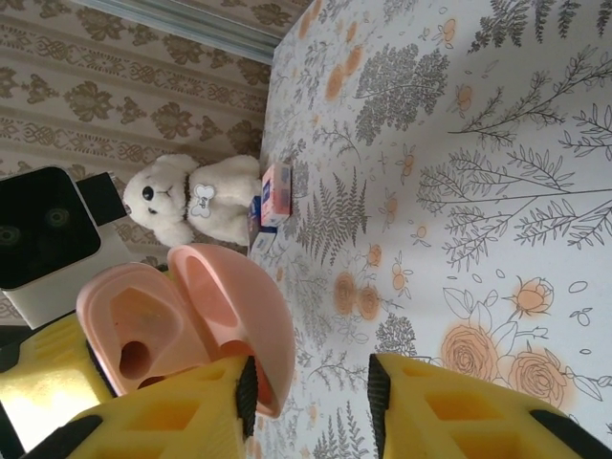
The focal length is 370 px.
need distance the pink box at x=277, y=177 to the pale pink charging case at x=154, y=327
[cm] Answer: 41.8
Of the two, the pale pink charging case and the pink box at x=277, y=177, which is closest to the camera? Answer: pale pink charging case
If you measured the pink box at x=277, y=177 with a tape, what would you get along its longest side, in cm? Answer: 8.6
